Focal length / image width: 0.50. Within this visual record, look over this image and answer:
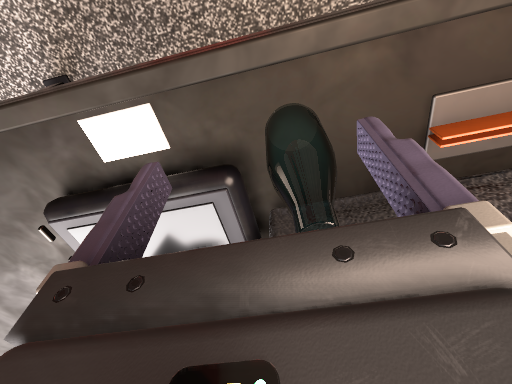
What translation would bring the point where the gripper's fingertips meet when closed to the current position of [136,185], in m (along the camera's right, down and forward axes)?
(-0.061, 0.017, -0.017)

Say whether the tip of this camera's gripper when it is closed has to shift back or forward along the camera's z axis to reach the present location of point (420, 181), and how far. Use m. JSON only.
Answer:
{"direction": "back", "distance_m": 0.062}

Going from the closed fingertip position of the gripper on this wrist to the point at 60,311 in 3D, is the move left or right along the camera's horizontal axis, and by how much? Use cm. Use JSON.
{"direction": "left", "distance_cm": 4.8}

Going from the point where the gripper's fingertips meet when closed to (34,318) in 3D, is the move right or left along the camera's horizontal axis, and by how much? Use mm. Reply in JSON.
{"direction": "left", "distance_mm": 54}

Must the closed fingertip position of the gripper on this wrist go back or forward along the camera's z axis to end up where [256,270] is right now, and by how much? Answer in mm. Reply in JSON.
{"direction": "back", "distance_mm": 91}

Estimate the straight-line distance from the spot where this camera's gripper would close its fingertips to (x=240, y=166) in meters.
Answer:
0.173

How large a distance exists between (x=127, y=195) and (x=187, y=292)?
84 mm

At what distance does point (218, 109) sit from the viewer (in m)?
0.281

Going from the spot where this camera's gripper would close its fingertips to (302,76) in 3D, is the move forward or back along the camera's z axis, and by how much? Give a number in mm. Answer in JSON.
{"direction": "forward", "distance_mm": 110}

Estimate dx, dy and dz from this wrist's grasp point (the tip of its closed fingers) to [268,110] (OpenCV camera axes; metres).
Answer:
(0.013, -0.066, 0.130)

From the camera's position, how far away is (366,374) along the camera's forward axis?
40 mm

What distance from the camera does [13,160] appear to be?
0.320 metres

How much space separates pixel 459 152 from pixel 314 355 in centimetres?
35.0

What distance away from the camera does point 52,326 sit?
0.200 feet

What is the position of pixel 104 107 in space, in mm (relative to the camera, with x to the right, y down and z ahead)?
(-160, -90, 281)

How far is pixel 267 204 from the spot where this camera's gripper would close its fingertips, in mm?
211

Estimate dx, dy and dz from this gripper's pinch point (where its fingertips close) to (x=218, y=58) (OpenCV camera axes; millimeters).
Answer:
(-34, -99, 86)

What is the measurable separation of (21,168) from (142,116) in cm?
18.0

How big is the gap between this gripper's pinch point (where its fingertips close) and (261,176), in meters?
0.181

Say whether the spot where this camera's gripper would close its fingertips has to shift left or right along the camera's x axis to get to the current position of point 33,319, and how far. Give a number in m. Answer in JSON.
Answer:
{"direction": "left", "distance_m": 0.054}
